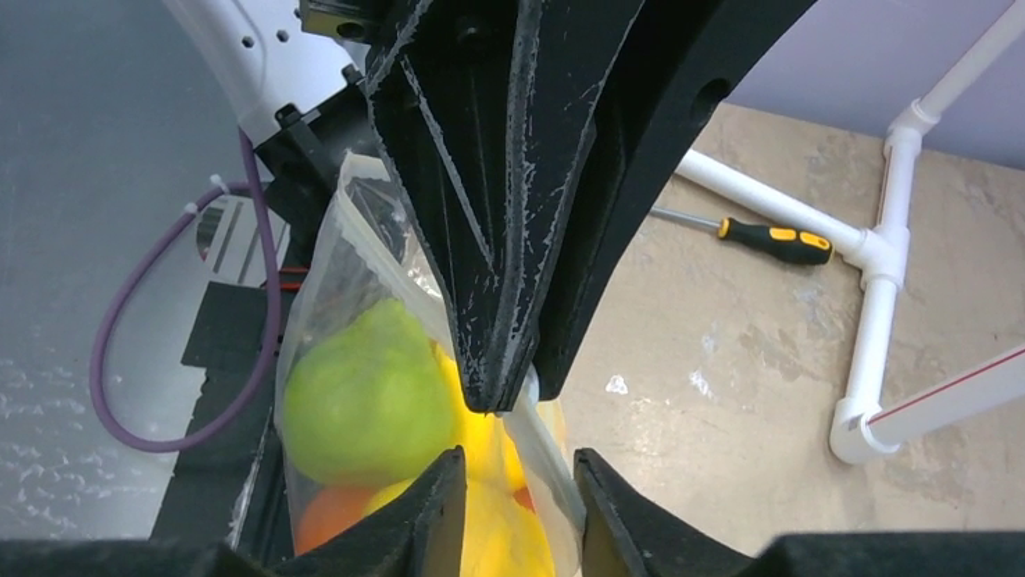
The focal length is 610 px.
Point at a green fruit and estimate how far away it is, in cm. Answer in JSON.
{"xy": [367, 396], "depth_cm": 24.2}
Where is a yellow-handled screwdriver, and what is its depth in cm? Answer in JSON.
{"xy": [796, 246], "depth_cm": 53.0}
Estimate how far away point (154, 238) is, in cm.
44.0
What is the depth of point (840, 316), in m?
0.538
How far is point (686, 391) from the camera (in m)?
0.478
